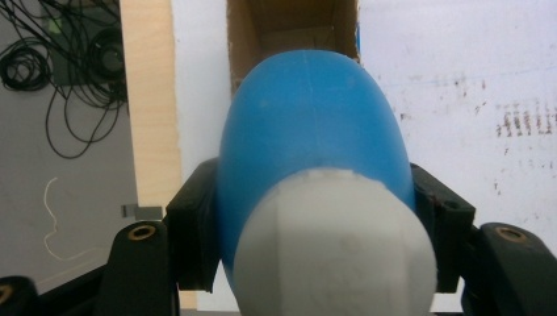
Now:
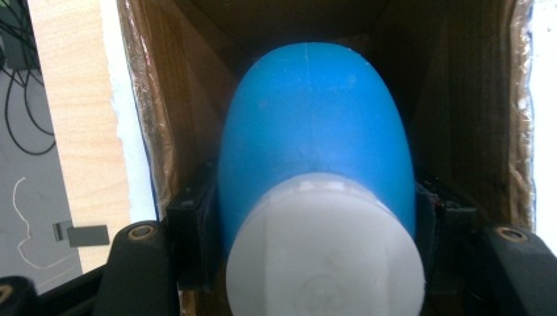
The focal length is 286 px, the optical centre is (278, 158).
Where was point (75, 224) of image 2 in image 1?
[140, 205]
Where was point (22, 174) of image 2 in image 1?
[55, 175]
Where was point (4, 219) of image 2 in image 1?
[35, 214]
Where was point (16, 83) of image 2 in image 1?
[60, 96]
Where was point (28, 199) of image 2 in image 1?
[57, 197]
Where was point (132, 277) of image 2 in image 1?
on the gripper
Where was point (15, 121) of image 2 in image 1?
[53, 128]
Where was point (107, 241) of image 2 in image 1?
[161, 217]
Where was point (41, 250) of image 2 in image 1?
[64, 244]
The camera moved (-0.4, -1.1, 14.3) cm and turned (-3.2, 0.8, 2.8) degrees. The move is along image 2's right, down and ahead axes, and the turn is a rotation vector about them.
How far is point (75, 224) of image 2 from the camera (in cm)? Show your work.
In image 1: (140, 205)
Lens distortion: small
With the camera's turn undone = (140, 205) rotated by (3.2, -0.8, -2.8) degrees = (138, 196)
Shift in x = 138 - 75 = 63 px
Pixels from centre = 138 - 278 = -140 px
Depth = (focal length * move right - pixels from centre * move ahead) / shift = (286 * (-0.4) - (-140) * 14.3) / 63 = (-114.4 - (-2002)) / 63 = 1887.6 / 63 = 30.0 cm
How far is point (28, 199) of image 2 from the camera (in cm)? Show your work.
In image 1: (57, 197)
Lens distortion: small
With the camera's turn undone = (57, 197) rotated by (3.2, -0.8, -2.8) degrees = (54, 192)
Shift in x = 54 - 28 = 26 px
Pixels from centre = 54 - 278 = -224 px
Depth = (focal length * move right - pixels from centre * move ahead) / shift = (286 * (-0.4) - (-224) * 14.3) / 26 = (-114.4 - (-3203.2)) / 26 = 3088.8 / 26 = 118.8 cm
